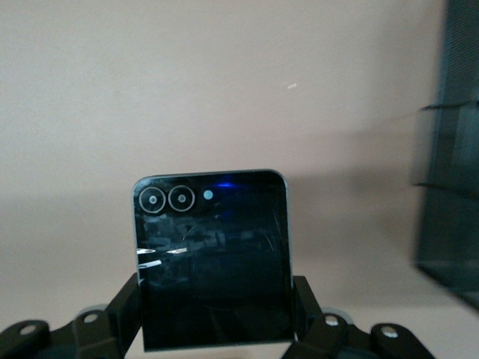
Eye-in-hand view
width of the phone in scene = 74 mm
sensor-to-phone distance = 142 mm
